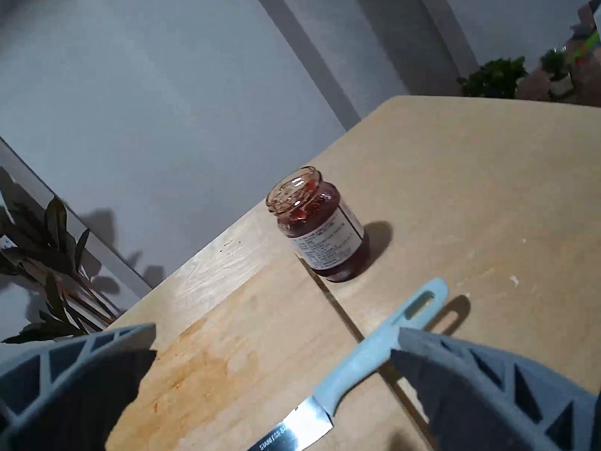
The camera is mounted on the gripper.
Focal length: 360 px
[INFO] the jam jar size along longest axis (inches): 3.9
[INFO] which nearer the jam jar or the knife near (308, 423): knife
[INFO] breadth of the jam jar (inches): 2.1
